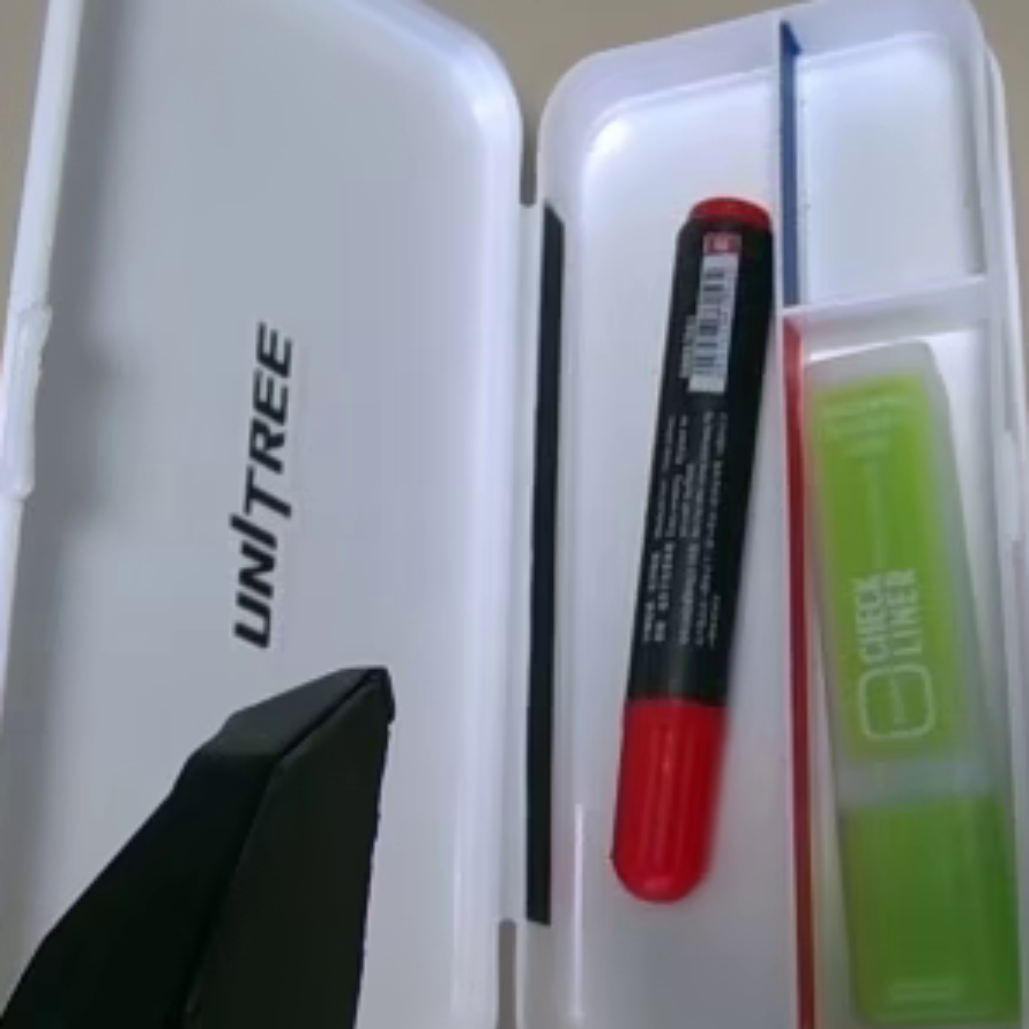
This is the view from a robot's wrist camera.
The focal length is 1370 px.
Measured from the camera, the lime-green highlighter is 23 cm away.
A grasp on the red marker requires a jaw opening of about 2 cm.
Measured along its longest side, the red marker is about 12 cm.
